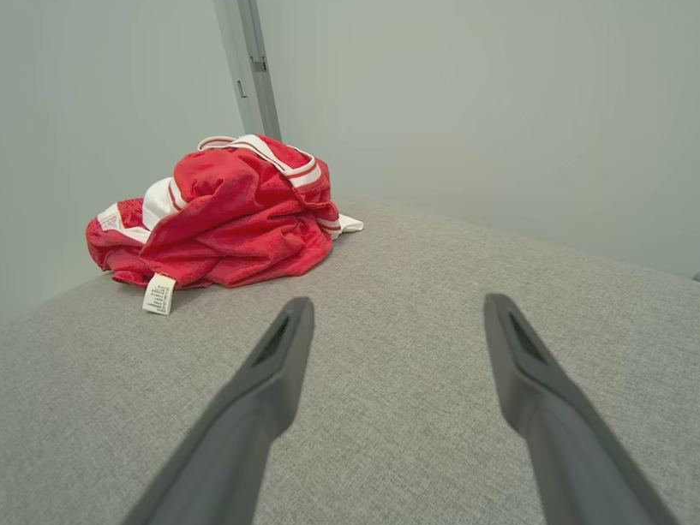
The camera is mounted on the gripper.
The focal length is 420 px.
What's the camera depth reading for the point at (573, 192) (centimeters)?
64.5
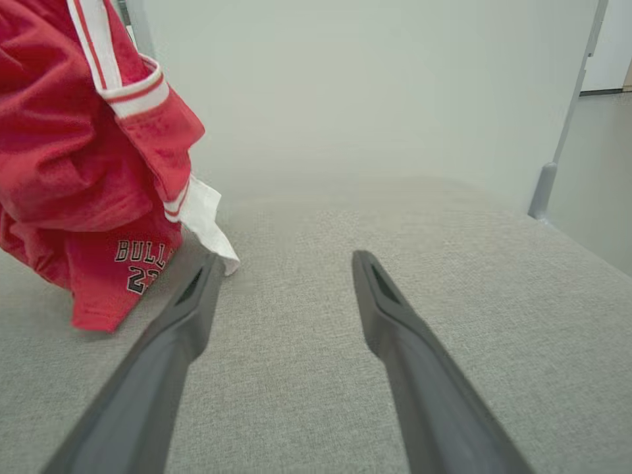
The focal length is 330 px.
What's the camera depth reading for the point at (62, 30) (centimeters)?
17.8
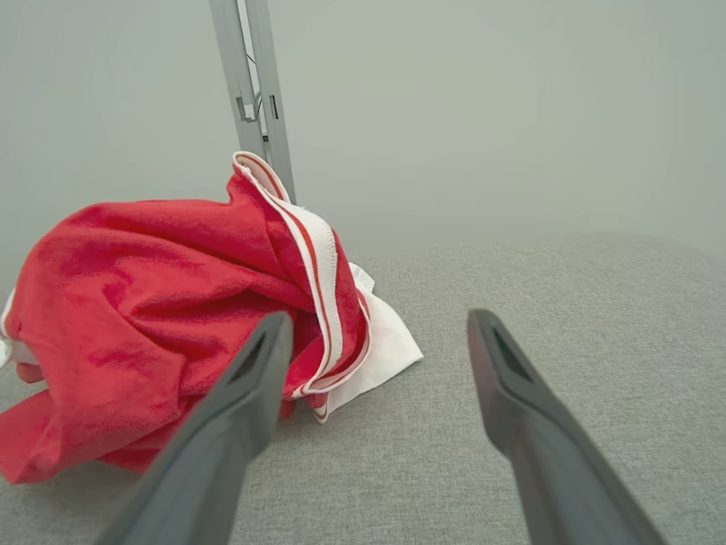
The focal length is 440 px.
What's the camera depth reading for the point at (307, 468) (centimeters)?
23.7
